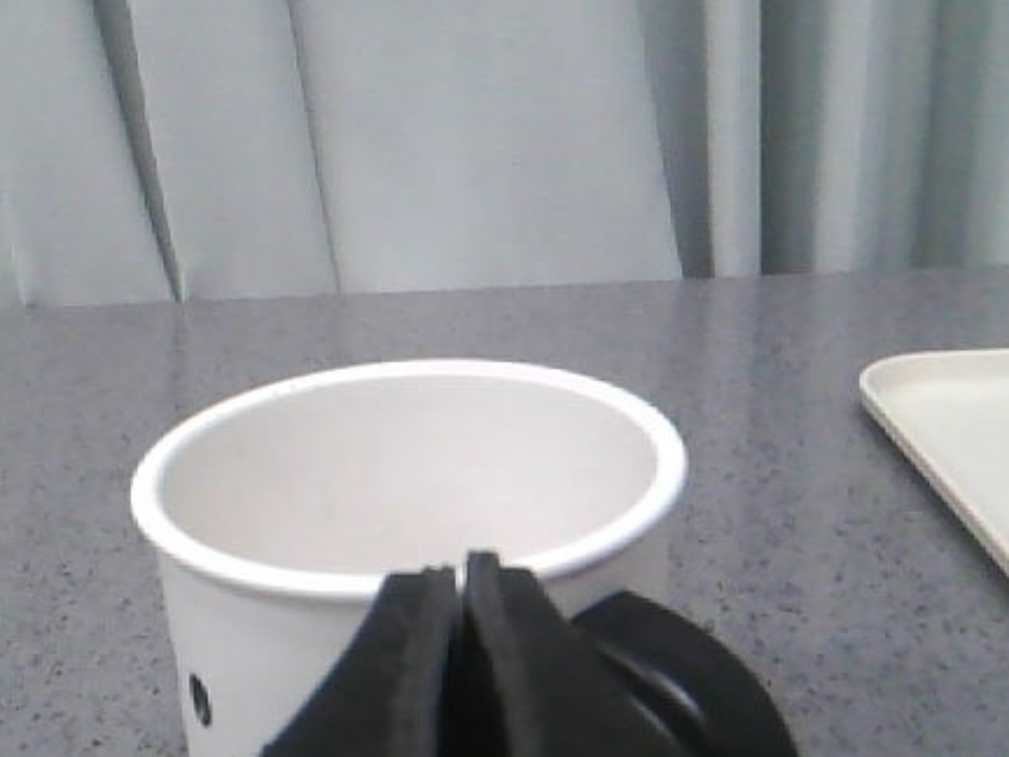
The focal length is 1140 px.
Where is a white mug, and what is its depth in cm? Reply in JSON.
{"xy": [311, 487], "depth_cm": 23.8}
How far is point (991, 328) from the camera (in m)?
0.52
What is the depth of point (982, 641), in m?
0.29
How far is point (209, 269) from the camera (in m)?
0.63
